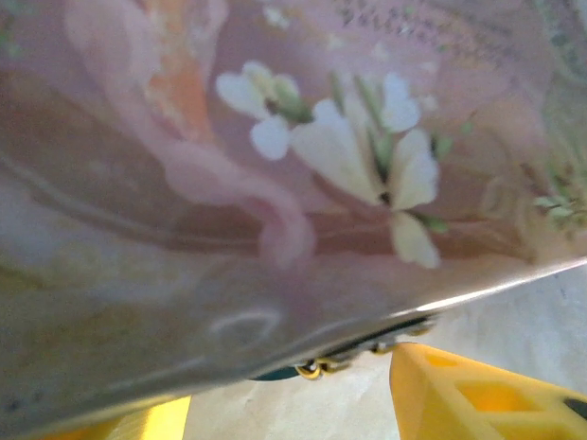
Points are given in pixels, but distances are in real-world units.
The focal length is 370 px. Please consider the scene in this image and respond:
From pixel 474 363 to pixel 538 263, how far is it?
1.06 inches

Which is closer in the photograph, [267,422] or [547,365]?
[267,422]

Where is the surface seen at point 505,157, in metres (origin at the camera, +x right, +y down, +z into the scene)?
(0.041, -0.012, 0.072)

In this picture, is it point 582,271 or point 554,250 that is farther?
point 582,271

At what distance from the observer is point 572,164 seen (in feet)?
0.282

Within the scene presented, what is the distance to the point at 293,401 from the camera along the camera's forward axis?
12.6cm

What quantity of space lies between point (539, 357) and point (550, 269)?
18.2 centimetres

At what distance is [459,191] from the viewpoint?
60 millimetres

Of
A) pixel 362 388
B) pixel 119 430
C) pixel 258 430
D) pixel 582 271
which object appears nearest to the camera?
pixel 119 430

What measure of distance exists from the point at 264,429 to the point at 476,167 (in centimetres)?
10.1

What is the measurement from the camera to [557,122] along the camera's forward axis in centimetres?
9.0

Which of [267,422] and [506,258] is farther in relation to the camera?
[267,422]

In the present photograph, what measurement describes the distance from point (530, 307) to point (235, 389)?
18.9cm

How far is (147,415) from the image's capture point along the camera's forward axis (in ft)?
0.218

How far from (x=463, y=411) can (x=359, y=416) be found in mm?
88

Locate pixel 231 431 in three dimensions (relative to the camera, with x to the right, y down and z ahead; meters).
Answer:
(-0.019, 0.065, 0.112)

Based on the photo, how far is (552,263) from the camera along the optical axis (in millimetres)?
68

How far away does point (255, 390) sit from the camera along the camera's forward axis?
12.0cm

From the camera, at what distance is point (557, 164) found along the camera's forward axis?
0.270 ft

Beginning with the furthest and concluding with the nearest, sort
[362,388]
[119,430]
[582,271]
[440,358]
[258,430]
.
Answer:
1. [582,271]
2. [362,388]
3. [258,430]
4. [440,358]
5. [119,430]

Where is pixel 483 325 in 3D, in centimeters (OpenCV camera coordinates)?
(9.8, 5.5, 19.1)

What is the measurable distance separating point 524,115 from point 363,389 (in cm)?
10.9

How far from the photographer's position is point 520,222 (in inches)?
2.61
